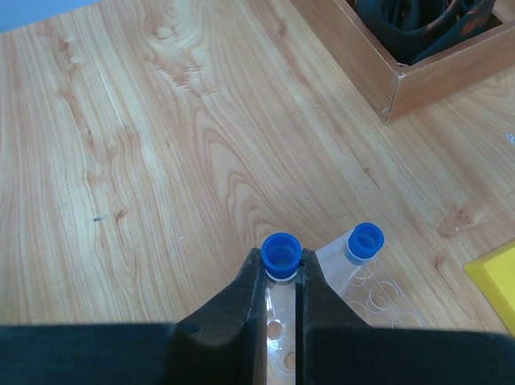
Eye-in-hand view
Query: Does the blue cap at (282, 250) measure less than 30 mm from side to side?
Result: yep
